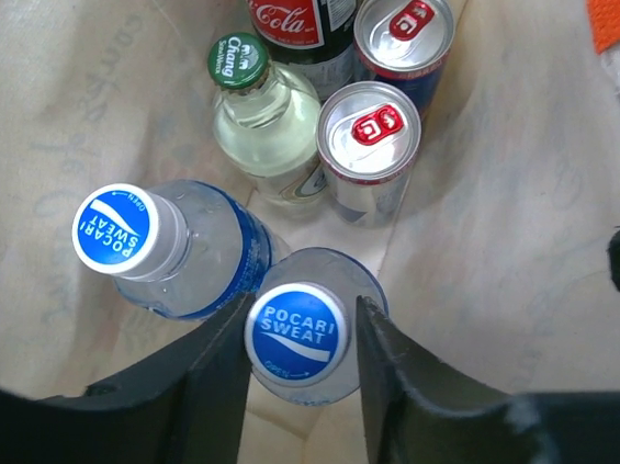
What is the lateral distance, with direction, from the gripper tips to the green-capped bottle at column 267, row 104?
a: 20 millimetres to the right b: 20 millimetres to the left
b
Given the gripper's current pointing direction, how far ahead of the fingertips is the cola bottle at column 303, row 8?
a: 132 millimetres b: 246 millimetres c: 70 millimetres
a
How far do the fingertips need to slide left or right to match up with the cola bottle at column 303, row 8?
3 millimetres to the left
